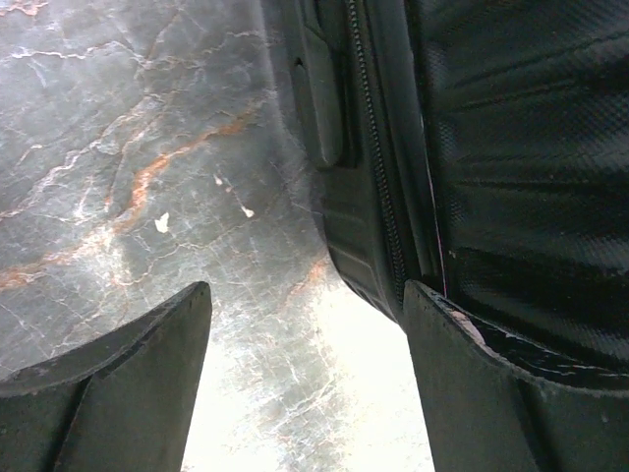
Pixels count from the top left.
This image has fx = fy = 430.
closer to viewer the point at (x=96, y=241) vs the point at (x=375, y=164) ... point at (x=375, y=164)
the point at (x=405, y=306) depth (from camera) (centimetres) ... 14.7
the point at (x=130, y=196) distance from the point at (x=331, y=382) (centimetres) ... 17.2
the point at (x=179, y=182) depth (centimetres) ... 23.3
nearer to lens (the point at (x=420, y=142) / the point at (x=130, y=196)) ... point at (x=420, y=142)
